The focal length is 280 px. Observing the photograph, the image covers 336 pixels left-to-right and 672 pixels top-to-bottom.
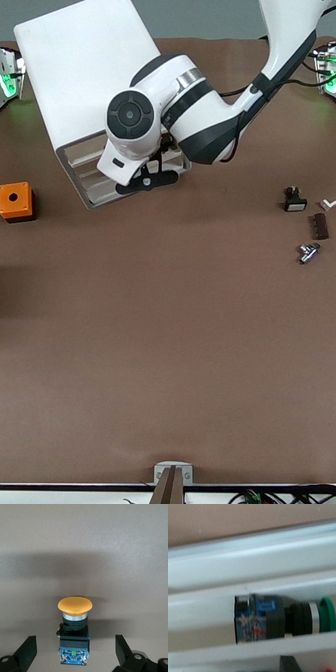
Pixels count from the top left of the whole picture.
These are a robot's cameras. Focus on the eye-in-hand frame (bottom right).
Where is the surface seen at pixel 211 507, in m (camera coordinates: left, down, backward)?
(0.042, -0.083, -0.277)

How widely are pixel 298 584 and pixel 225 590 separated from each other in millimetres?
59

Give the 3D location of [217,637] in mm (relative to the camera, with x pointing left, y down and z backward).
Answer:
(31, 43, -248)

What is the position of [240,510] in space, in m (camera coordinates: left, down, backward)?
(0.012, -0.080, -0.281)

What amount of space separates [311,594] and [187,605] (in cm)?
10.2

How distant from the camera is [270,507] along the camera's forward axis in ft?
0.922

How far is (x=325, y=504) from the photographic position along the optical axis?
28.3cm

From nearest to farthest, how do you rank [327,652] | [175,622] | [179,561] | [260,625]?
1. [327,652]
2. [260,625]
3. [175,622]
4. [179,561]

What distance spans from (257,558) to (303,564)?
0.047m

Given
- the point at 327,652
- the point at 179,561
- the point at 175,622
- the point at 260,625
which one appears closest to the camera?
the point at 327,652

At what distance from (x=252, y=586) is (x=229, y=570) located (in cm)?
6.9

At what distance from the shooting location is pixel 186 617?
0.239 metres

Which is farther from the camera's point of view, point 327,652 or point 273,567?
point 273,567

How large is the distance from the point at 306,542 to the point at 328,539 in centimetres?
2.2

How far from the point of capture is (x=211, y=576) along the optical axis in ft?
0.964

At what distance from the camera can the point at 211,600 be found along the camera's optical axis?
9.13 inches

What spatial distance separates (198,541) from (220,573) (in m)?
0.045

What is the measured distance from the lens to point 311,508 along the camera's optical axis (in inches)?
11.22

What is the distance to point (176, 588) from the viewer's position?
0.969 ft

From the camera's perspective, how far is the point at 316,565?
0.294 meters

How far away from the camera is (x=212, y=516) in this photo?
0.284 metres

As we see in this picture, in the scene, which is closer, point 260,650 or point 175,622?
point 260,650

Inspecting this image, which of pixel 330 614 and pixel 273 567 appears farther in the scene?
pixel 273 567
